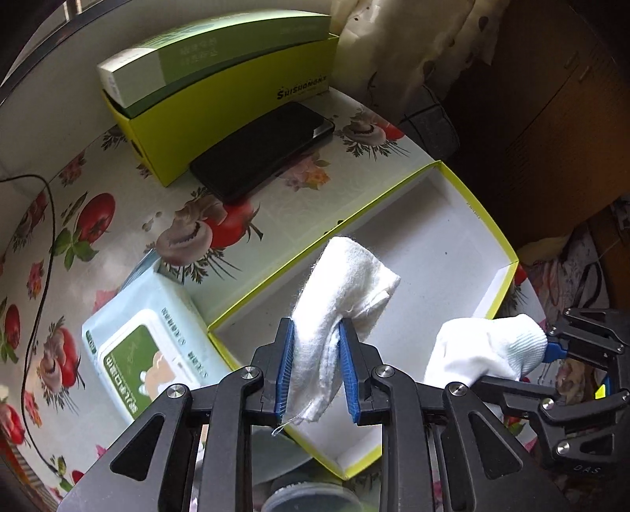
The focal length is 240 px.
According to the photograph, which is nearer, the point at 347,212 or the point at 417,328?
the point at 417,328

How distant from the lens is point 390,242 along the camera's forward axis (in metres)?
0.220

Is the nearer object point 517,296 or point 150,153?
point 150,153

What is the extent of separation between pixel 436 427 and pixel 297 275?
0.155 m

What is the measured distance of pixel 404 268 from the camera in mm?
214

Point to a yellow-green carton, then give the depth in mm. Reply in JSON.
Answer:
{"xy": [221, 118], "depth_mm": 207}

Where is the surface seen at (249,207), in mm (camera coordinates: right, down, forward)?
(-60, -53, 219)

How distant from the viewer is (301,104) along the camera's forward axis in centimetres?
26.4

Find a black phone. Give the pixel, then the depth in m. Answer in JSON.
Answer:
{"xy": [260, 150], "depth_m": 0.232}

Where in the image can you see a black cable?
[51,256]

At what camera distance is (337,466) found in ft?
0.444

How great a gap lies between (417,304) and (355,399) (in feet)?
0.514

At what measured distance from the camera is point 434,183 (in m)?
0.252

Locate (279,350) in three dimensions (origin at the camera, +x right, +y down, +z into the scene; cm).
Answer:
(-1.4, 3.5, 9.3)

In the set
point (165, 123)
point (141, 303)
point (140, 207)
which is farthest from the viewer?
point (140, 207)

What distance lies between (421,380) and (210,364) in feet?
0.567

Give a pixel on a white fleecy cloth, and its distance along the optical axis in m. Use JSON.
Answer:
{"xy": [347, 272], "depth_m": 0.124}

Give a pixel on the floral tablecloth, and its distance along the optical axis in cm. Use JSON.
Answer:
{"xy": [118, 205], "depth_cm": 20.2}

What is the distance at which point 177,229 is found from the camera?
203 mm

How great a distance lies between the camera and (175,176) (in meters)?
0.216

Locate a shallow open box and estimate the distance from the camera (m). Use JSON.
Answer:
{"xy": [453, 244], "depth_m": 0.231}

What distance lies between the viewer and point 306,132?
24.8cm

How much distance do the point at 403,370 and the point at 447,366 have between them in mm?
88
